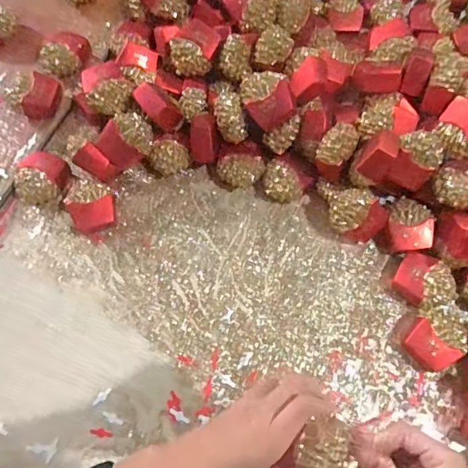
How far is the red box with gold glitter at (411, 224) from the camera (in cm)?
70.2
